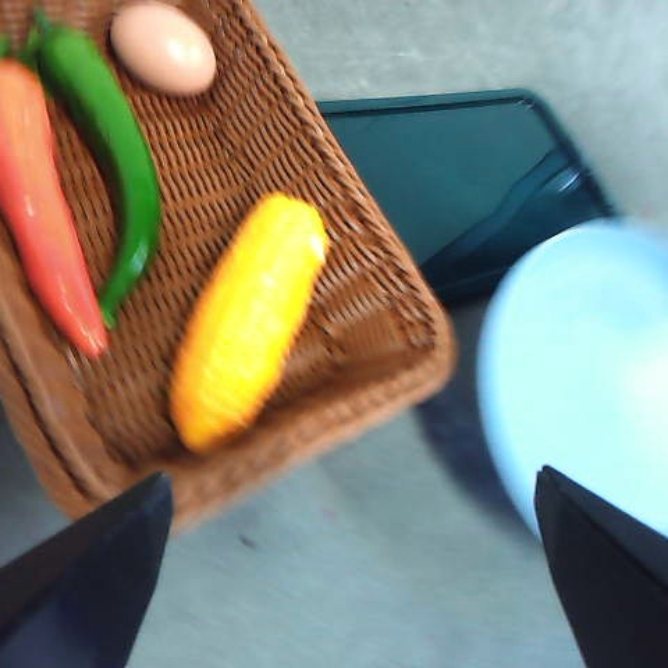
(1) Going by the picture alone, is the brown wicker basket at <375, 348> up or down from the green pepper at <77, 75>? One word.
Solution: down
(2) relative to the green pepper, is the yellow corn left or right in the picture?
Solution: right
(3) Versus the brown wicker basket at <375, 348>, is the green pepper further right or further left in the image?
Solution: left
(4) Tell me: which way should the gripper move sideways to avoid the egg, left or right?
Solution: right
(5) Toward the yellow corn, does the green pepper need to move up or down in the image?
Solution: down
